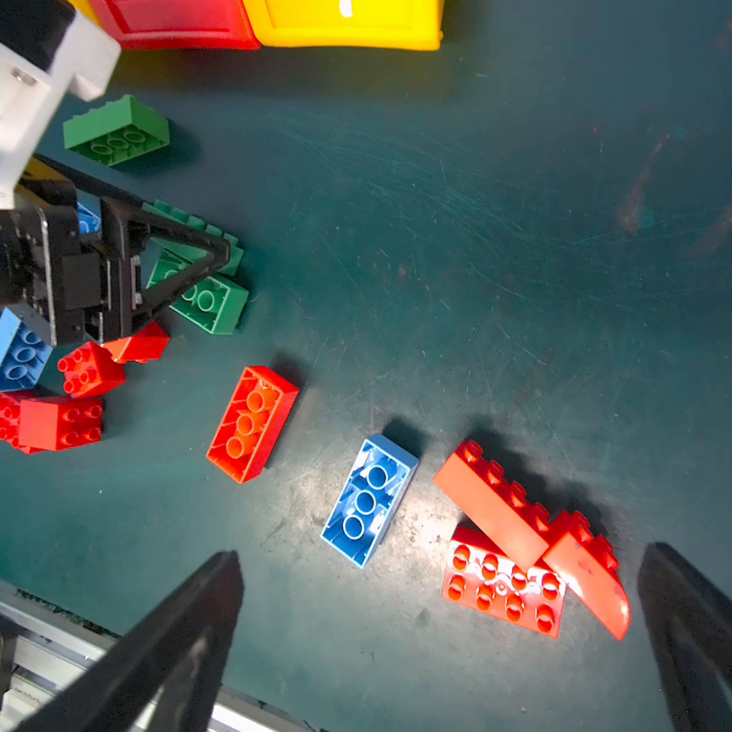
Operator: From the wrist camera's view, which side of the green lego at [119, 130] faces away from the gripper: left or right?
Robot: left
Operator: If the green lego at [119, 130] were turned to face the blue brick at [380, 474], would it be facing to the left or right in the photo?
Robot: right
